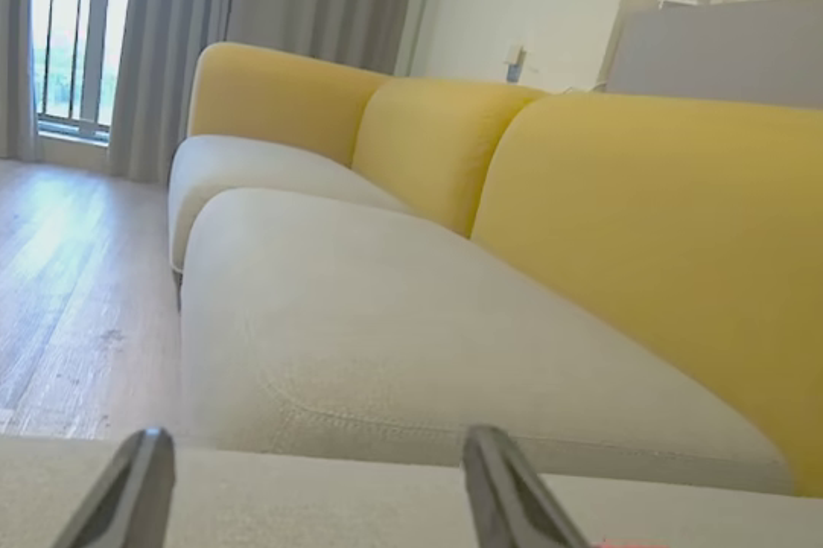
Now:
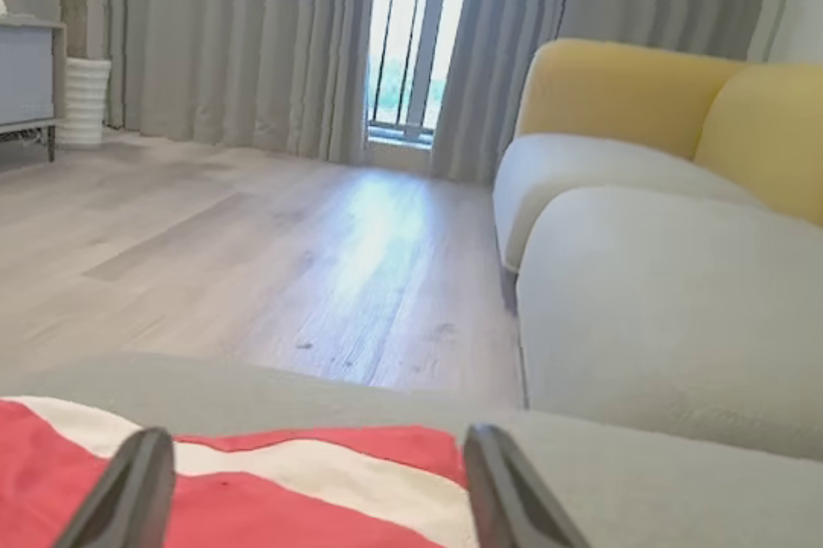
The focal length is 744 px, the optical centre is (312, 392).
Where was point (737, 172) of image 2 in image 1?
[385, 175]
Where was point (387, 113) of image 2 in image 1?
[57, 106]
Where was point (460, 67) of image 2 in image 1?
[131, 63]
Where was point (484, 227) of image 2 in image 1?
[159, 227]
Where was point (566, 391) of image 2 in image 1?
[197, 400]
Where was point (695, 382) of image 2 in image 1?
[297, 387]
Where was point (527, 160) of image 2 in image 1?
[192, 161]
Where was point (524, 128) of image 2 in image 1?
[193, 129]
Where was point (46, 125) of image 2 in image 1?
out of view
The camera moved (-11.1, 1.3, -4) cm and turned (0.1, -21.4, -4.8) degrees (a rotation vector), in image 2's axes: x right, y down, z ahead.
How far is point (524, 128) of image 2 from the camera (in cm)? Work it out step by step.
In image 1: (193, 129)
Lens distortion: small
Without the rotation = (193, 129) rotated by (-0.1, 21.4, 4.8) degrees = (497, 129)
Shift in x = 497 - 524 = -27 px
Pixels from centre = 497 - 312 = 185 px
Depth = (focal length * move right - pixels from centre * move ahead) / shift = (744 * (-11.1) - 185 * (-4)) / (-27) = (-8258.4 - (-740)) / (-27) = -7518.4 / (-27) = 278.5 cm
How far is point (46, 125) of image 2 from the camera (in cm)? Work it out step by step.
In image 1: out of view, so can't triangulate
Estimated depth: about 282.3 cm
